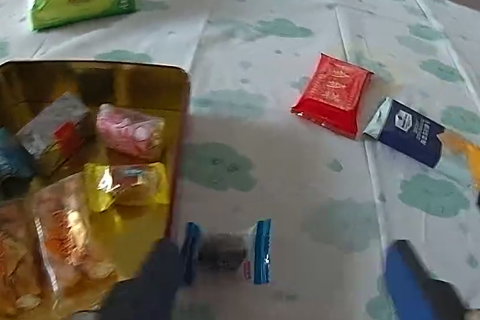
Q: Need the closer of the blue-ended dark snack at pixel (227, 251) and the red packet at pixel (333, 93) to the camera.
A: blue-ended dark snack
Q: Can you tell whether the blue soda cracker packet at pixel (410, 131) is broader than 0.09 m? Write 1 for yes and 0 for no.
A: 0
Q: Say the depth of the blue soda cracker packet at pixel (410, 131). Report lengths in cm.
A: 33.2
